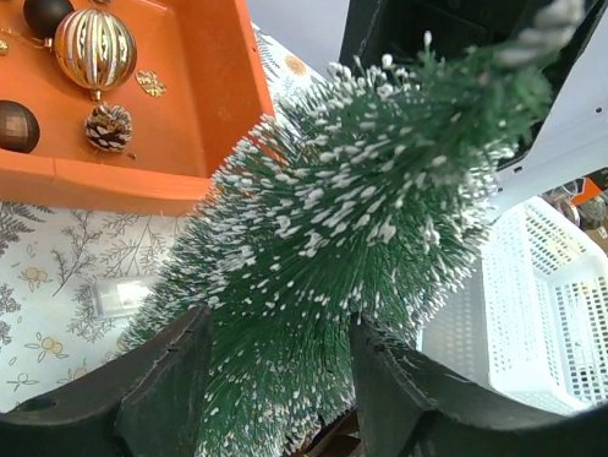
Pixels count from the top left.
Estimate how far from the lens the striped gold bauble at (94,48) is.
44.8 cm.
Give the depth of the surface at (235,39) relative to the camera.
53.3 cm, roughly.
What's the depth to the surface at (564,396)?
The surface at (564,396) sits about 57.0 cm away.
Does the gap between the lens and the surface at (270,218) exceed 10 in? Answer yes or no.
No.
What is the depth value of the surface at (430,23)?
Maybe 22.6 cm.
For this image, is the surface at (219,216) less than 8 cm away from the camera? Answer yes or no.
No.
